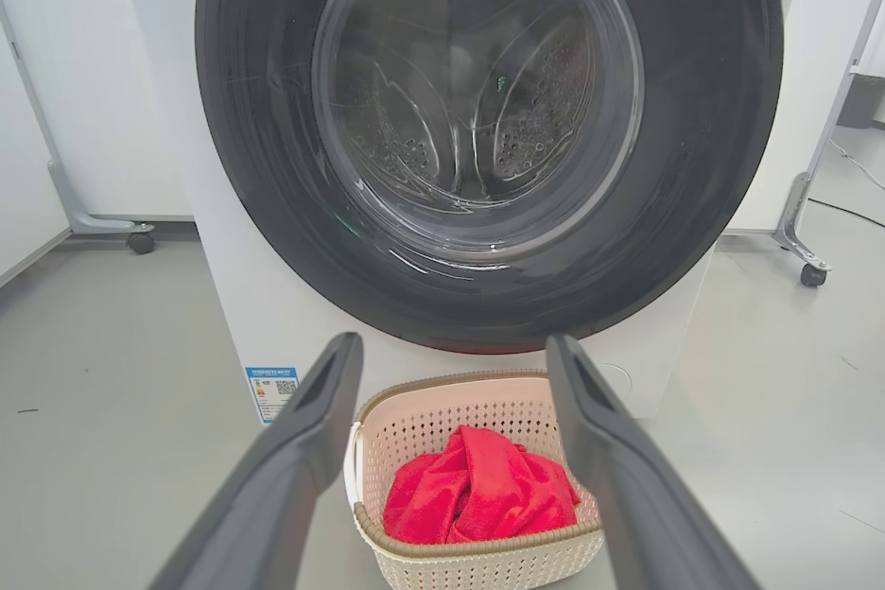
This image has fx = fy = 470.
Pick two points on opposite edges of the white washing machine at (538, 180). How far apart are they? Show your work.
True span ≈ 50.6 cm
Edges: (183, 180), (751, 180)
Span in pixels = 751 − 183 = 568 px
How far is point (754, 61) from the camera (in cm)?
32.1
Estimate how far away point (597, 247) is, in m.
0.436
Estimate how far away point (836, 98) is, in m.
0.977
